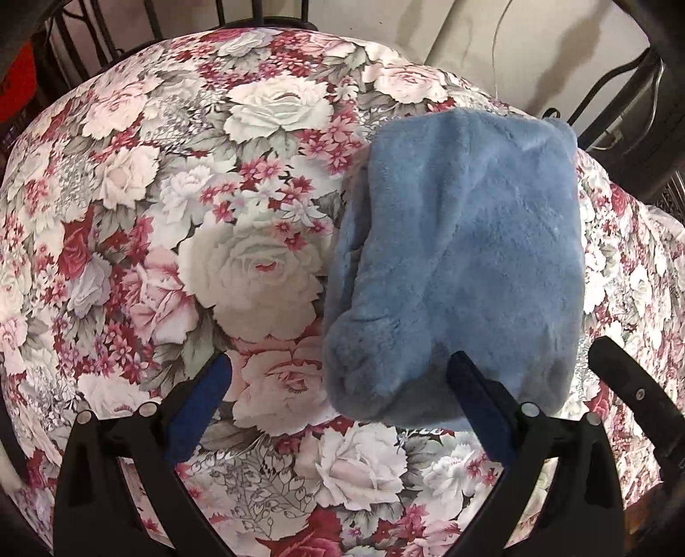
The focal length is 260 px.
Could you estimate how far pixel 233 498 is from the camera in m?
0.160

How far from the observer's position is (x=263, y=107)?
0.221 meters

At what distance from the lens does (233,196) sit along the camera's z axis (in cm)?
21.1

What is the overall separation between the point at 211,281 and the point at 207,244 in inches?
1.28

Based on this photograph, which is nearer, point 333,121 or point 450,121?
point 450,121

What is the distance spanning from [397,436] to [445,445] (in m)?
0.052

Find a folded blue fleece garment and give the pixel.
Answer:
(461, 257)

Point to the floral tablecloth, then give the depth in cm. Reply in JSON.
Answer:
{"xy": [170, 214], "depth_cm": 20.0}

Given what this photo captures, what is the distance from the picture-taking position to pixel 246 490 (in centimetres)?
16.5

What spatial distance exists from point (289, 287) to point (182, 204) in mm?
131

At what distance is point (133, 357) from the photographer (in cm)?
17.0

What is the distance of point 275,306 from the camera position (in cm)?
20.3

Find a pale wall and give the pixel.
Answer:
(534, 55)

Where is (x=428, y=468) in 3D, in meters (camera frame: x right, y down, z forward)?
(0.082, 0.166, 0.189)

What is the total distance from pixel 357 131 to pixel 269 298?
0.588 ft

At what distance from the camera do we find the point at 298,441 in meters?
0.183

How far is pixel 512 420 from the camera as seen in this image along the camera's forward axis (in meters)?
0.064

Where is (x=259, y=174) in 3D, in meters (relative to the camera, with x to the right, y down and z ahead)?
(-0.074, -0.104, 0.217)
